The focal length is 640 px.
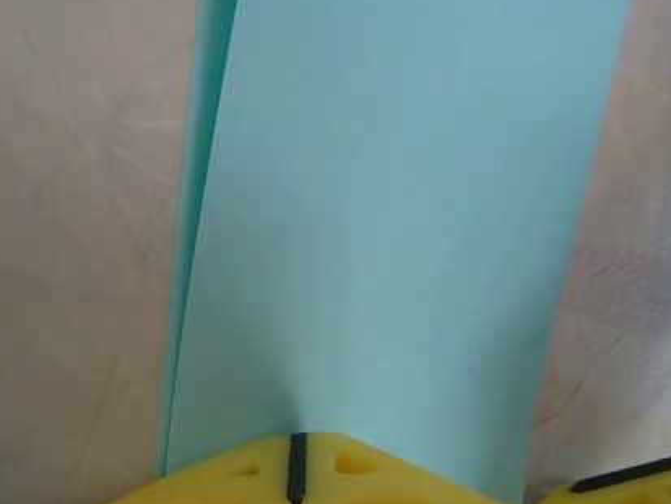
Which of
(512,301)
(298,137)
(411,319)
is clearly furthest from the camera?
(512,301)

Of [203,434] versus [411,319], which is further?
[411,319]

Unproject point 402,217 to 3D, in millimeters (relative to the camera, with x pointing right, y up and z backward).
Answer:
(9, 5, -88)

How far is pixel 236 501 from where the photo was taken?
0.229 ft

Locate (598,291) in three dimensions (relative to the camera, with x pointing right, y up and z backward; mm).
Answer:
(56, -8, -141)

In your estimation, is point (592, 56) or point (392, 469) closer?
point (392, 469)

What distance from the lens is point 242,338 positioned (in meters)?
0.073

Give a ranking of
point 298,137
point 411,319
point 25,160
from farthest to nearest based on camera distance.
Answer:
point 411,319
point 298,137
point 25,160

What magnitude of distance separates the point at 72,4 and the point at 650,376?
0.583 ft

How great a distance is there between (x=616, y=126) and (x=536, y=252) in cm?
3.3

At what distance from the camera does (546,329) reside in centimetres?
12.8

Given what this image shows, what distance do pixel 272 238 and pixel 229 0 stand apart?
1.01 inches

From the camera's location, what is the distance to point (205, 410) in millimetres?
71

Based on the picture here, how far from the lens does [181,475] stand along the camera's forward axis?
74 mm

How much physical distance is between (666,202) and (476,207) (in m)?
0.082

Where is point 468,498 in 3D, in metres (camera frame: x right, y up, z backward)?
(0.014, -0.027, -0.071)

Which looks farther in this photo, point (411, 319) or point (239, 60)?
point (411, 319)

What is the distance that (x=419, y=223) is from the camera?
91 millimetres

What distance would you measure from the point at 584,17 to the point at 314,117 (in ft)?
0.206

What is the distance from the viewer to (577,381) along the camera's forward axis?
14.5cm

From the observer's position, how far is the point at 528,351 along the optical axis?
125 mm

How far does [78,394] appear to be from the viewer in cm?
6.0

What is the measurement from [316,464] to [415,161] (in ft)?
0.134
